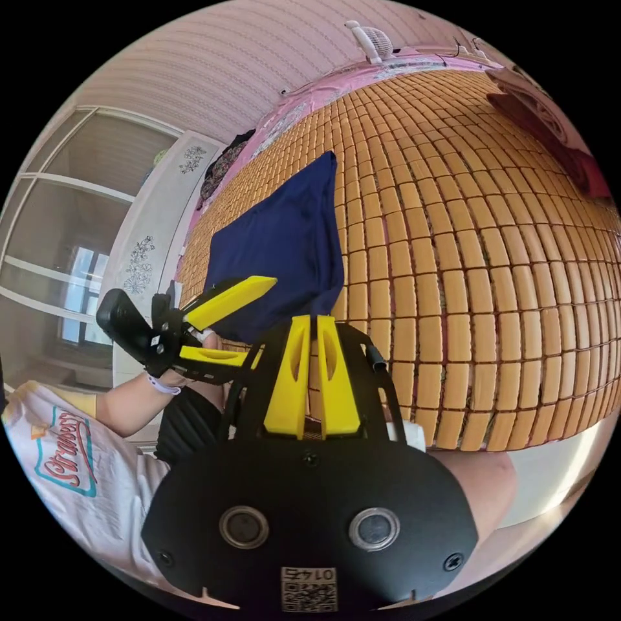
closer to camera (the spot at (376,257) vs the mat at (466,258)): The mat at (466,258).
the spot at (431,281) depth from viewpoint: 5.4 in.
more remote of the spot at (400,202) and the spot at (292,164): The spot at (292,164).
